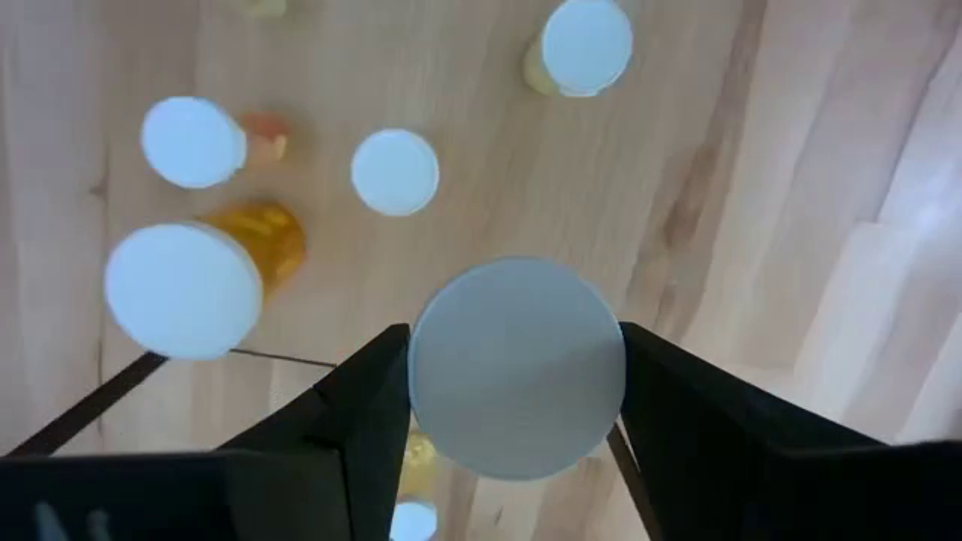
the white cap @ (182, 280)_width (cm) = 4.7
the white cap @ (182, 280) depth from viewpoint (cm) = 14.9
